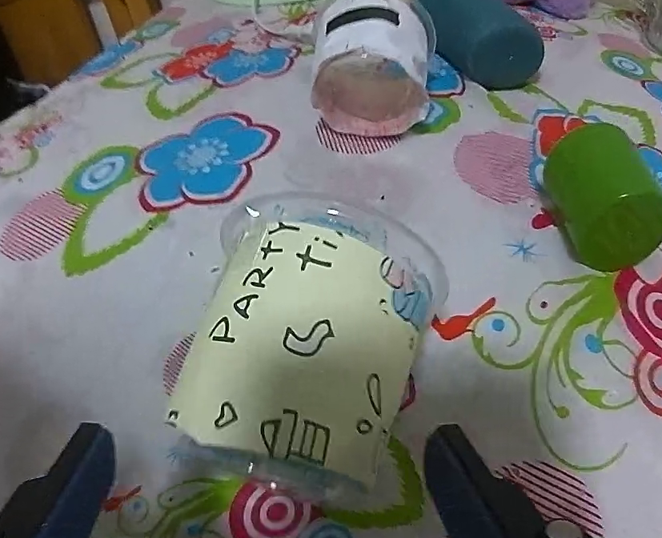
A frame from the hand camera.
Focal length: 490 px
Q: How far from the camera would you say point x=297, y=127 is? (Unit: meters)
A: The depth is 0.288 m.
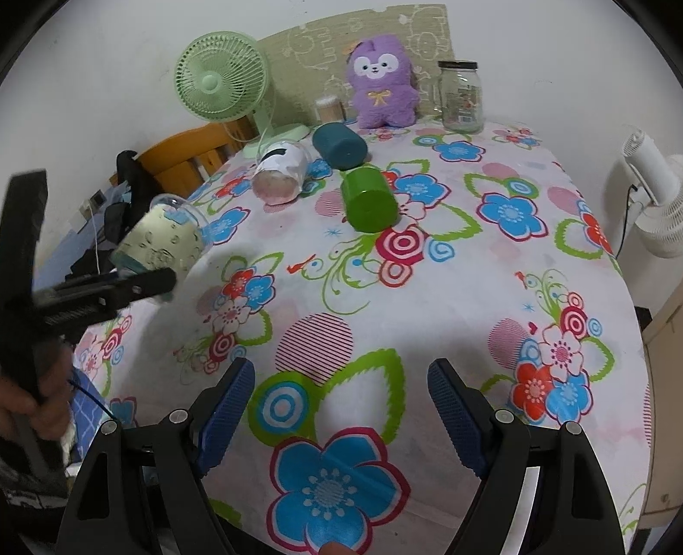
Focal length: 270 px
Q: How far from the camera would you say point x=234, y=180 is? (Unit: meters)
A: The depth is 0.470 m.
